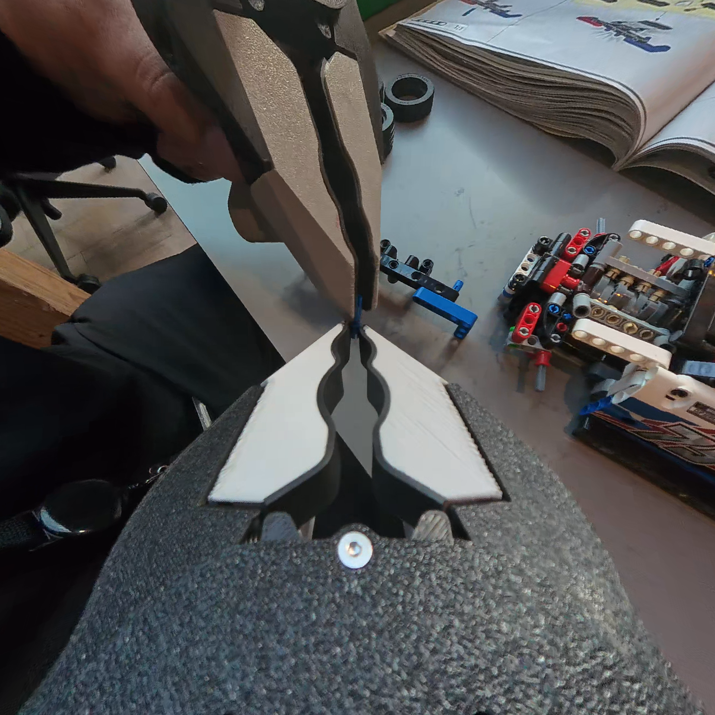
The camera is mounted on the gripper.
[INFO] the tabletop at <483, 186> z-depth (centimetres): 23.4
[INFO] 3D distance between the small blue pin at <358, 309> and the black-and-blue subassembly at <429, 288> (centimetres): 6.2
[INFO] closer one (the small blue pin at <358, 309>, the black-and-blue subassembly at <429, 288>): small blue pin
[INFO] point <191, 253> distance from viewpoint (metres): 0.376
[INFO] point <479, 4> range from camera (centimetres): 28.3
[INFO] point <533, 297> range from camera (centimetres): 17.7
